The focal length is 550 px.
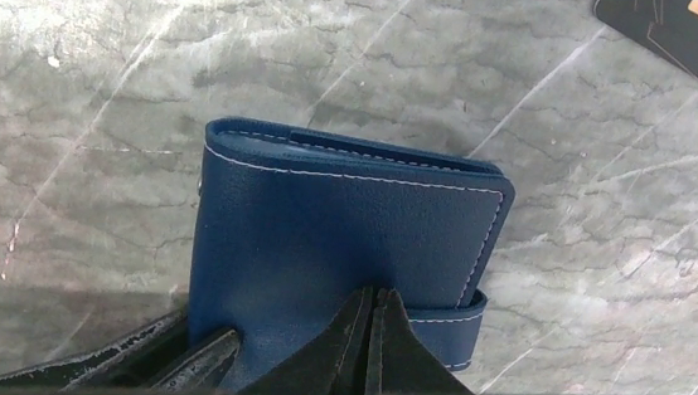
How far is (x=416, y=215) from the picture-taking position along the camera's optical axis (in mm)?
136

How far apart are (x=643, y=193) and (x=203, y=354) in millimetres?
133

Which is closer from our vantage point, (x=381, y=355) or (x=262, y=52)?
(x=381, y=355)

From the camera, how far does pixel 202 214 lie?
13.7cm

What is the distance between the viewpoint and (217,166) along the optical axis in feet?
0.425

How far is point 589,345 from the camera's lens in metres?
0.189

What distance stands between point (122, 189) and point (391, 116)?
69 millimetres

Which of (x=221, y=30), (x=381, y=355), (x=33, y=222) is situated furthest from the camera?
(x=33, y=222)

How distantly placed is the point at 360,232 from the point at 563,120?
60mm

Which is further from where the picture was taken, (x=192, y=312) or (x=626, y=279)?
(x=626, y=279)

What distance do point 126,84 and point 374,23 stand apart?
5.7 centimetres

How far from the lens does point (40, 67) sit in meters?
0.123

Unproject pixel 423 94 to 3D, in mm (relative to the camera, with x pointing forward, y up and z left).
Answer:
(133, 25, -18)

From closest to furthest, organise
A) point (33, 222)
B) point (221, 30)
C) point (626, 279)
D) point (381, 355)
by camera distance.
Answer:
1. point (381, 355)
2. point (221, 30)
3. point (33, 222)
4. point (626, 279)

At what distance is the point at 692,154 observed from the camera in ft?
0.488

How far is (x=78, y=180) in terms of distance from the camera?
0.450 ft

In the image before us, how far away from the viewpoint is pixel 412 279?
0.481ft

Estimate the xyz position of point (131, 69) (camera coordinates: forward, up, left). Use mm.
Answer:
(124, 28, 47)

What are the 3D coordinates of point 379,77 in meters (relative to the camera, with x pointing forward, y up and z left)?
(0.130, 0.028, -0.007)

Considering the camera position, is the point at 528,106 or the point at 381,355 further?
the point at 528,106

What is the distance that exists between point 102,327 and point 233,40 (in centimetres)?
9.5

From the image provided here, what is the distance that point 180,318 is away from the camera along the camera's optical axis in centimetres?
15.7
